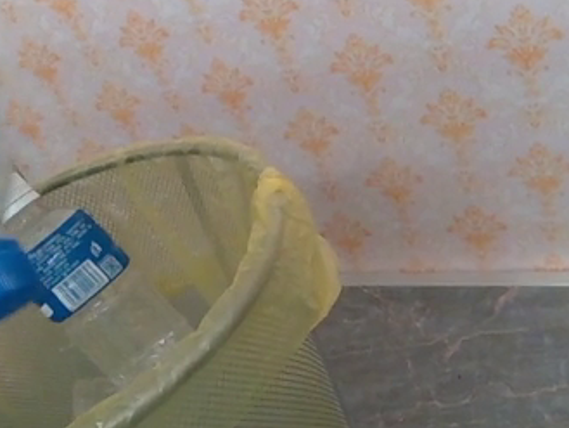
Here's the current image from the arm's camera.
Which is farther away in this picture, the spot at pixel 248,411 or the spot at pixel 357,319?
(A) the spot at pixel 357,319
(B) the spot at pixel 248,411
A
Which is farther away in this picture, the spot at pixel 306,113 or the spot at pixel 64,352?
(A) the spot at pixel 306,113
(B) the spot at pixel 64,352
A
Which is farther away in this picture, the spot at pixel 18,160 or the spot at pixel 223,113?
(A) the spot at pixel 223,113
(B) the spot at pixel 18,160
B
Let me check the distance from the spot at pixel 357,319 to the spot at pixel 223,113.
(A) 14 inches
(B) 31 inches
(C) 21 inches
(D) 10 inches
D
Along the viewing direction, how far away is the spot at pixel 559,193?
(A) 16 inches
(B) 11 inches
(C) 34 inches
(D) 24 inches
D
